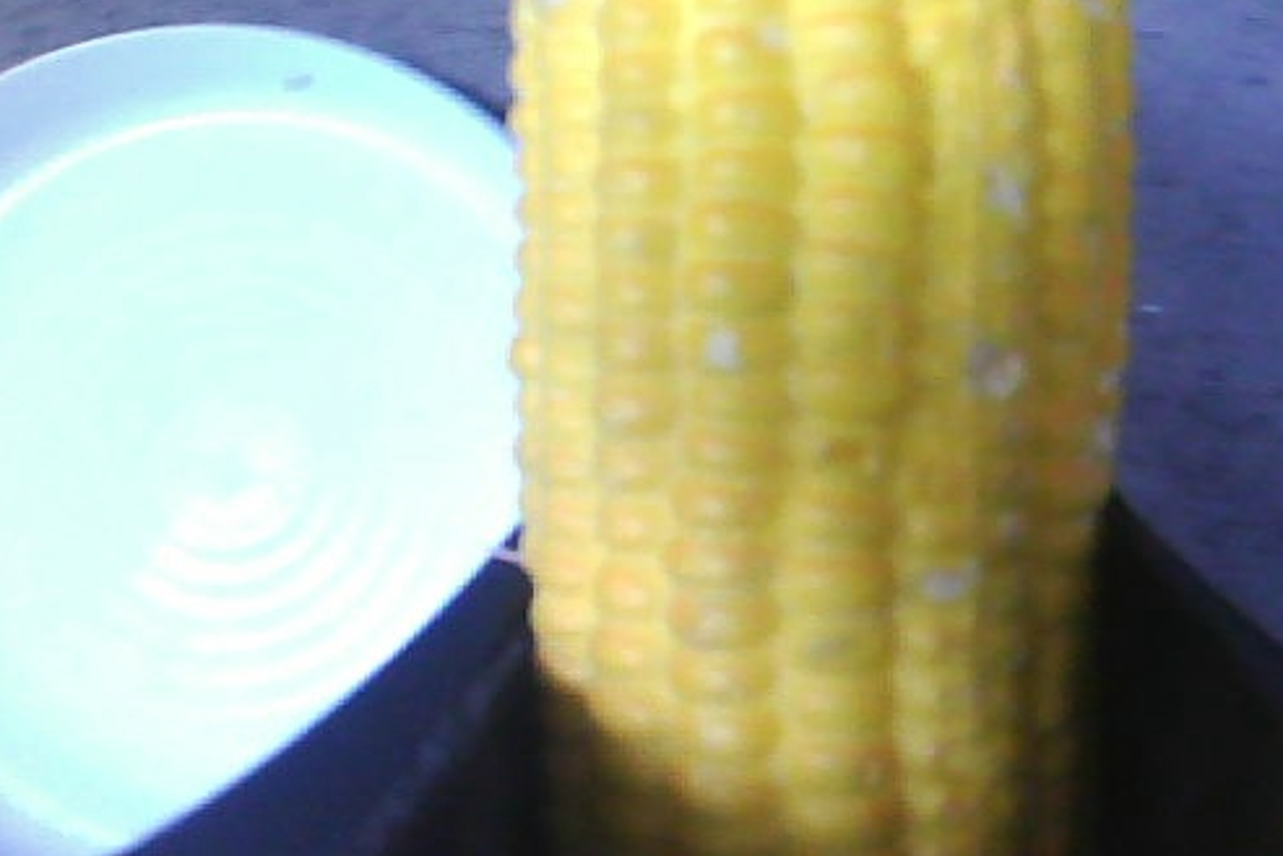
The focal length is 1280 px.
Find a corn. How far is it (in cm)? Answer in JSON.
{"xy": [823, 94], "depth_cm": 8.0}
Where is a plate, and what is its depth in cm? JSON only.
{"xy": [245, 230], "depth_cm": 27.8}
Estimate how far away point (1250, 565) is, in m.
0.26
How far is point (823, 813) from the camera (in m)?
0.08
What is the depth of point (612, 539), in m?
0.08
